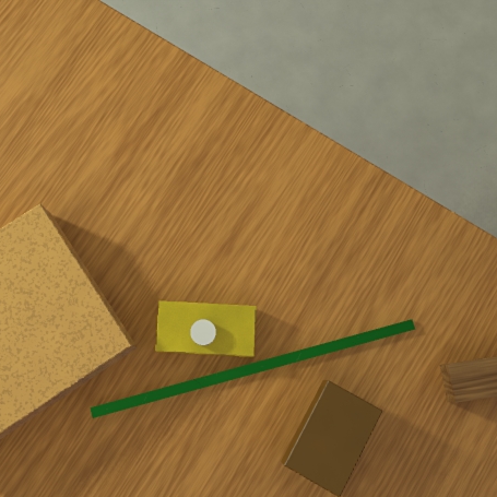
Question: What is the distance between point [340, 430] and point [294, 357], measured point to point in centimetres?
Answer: 7.2 cm

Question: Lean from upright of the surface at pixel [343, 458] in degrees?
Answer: 90 deg

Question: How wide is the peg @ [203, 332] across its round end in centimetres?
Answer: 2.1 cm

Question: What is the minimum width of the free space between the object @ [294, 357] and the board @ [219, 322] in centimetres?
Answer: 0.5 cm

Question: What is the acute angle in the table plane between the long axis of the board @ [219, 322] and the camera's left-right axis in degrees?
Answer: 3 deg

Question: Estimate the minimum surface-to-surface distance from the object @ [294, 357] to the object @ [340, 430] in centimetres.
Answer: 2.1 cm

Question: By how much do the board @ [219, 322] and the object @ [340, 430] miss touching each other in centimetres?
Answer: 6.2 cm

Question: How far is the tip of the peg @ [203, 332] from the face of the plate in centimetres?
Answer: 0.8 cm

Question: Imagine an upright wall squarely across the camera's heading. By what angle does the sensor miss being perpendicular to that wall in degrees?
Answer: 12 deg

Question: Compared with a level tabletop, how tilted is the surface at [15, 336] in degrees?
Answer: 0 deg

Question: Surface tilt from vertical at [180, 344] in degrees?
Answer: 90 deg

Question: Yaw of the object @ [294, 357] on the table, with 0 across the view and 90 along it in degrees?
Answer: 16 deg

